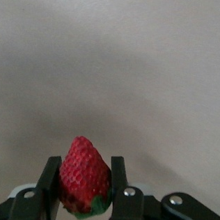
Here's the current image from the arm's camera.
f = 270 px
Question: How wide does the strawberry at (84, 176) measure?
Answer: A gripper closing on the strawberry at (84, 176) needs an opening of about 0.027 m.

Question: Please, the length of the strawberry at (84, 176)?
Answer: The longest visible dimension of the strawberry at (84, 176) is 0.041 m.

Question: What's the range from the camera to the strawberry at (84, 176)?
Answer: The camera is separated from the strawberry at (84, 176) by 0.132 m.

